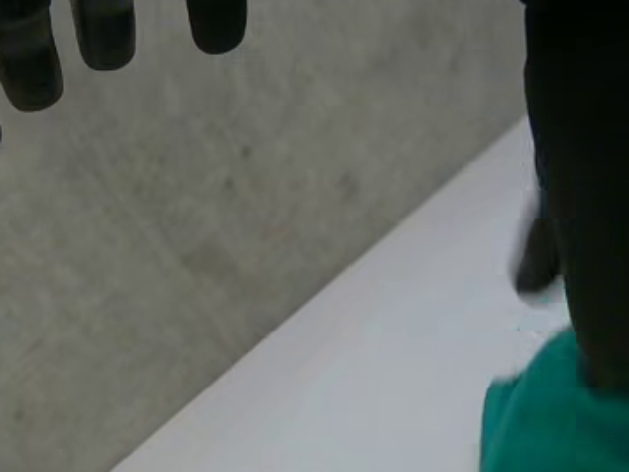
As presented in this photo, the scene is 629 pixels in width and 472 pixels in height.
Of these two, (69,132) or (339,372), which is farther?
(69,132)

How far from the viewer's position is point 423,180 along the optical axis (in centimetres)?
82.6

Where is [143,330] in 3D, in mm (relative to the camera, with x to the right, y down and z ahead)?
(-172, 95, 678)

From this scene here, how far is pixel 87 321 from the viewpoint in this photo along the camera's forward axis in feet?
2.151

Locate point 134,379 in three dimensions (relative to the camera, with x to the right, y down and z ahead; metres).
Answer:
(-0.180, 0.144, 0.671)

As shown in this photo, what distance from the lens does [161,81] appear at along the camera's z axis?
703 mm

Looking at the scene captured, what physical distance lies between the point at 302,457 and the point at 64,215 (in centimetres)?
35.5

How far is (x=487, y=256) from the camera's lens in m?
0.558

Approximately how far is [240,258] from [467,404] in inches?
15.12

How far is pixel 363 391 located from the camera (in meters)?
0.477

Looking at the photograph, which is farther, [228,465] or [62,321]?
[62,321]

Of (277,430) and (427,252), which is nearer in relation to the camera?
(277,430)

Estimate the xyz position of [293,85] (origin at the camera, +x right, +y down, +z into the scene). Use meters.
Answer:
(-0.024, -0.160, 0.764)

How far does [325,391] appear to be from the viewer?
51.6 cm

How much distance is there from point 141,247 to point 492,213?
1.095ft

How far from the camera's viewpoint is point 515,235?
1.853ft

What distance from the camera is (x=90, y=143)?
0.669 metres

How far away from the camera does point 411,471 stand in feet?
1.186

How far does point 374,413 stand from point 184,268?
12.71 inches

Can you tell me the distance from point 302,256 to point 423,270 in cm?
17.7

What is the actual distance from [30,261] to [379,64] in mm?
439
